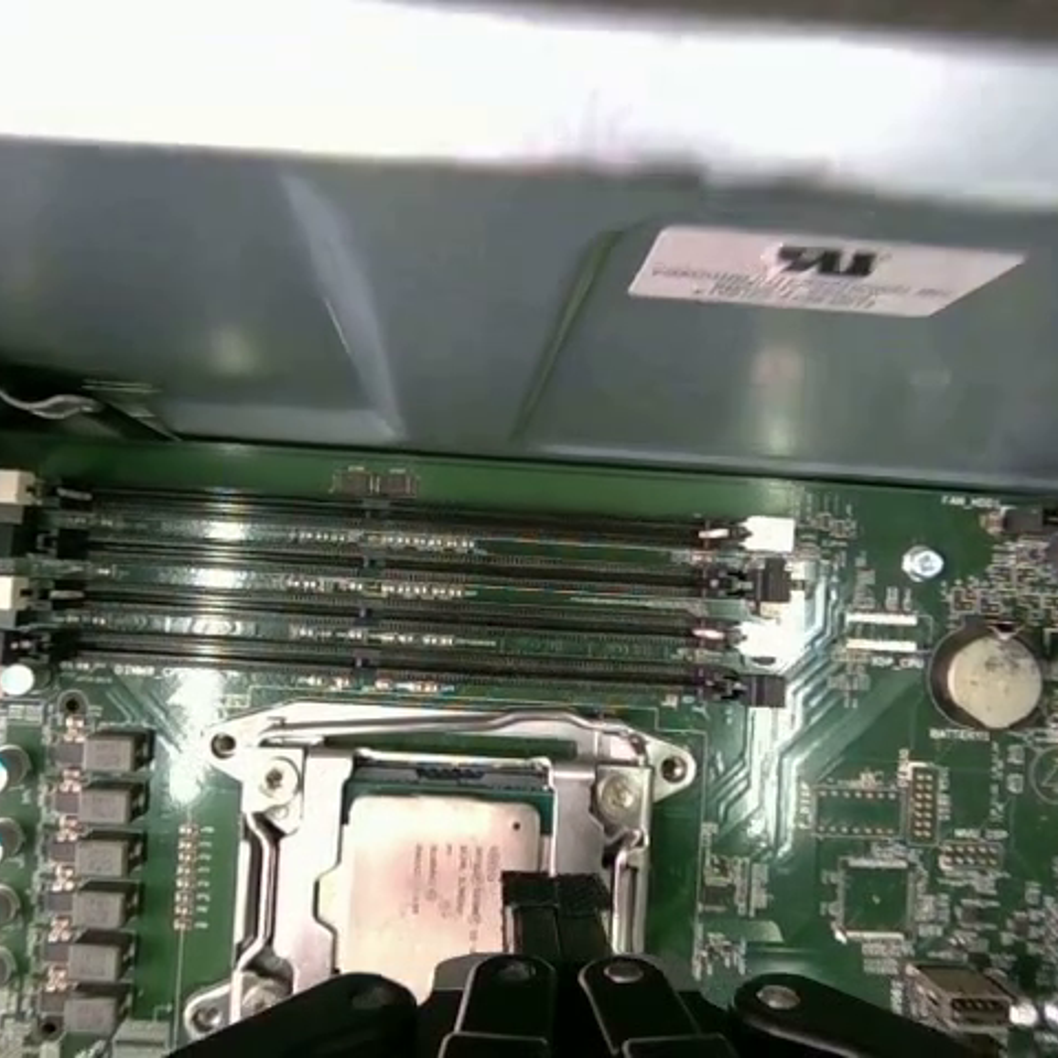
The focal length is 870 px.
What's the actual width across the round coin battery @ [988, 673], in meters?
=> ~0.024 meters
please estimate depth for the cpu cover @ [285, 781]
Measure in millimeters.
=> ~176 millimeters
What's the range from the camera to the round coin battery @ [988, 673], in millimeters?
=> ~181 millimeters
